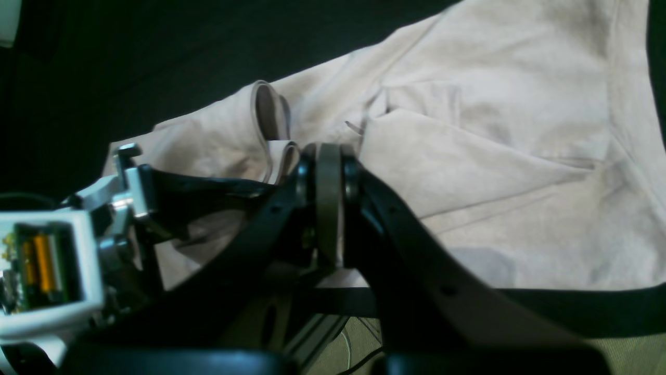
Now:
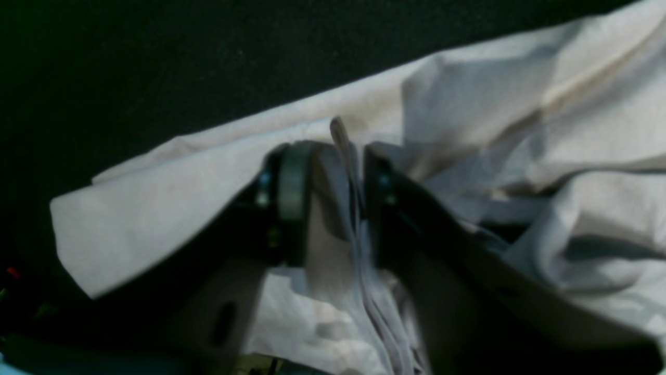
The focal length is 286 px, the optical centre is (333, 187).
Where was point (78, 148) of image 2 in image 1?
[152, 113]
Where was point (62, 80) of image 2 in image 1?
[162, 70]
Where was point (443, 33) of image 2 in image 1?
[356, 43]
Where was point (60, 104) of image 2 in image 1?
[154, 85]
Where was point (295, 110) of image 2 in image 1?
[288, 79]
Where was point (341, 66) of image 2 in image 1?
[313, 58]
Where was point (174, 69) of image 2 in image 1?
[230, 62]
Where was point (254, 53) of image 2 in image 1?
[274, 53]
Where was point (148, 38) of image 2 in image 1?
[222, 47]
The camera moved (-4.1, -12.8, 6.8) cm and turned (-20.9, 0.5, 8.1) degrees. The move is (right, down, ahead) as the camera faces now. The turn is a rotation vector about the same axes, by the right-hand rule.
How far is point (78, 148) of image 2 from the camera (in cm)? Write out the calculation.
In image 1: (152, 113)
Lens distortion: small
Without the rotation = (152, 113) rotated by (20.9, -0.5, -8.1) degrees = (100, 17)
Shift in y = 17 − 148 = -131 px
Pixels from centre = 17 − 187 = -170 px
Depth = (focal length × move down − pixels from centre × move ahead) / shift = (286 × (-12.8) − (-170) × 6.8) / (-131) = (-3660.8 − (-1156)) / (-131) = -2504.8 / (-131) = 19.1 cm
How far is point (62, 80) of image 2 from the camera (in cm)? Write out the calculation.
In image 1: (162, 70)
Lens distortion: small
Without the rotation = (162, 70) rotated by (20.9, -0.5, -8.1) degrees = (89, -46)
Shift in y = -46 − 80 = -126 px
Pixels from centre = -46 − 187 = -233 px
Depth = (focal length × move down − pixels from centre × move ahead) / shift = (286 × (-12.8) − (-233) × 6.8) / (-126) = (-3660.8 − (-1584.4)) / (-126) = -2076.4 / (-126) = 16.5 cm
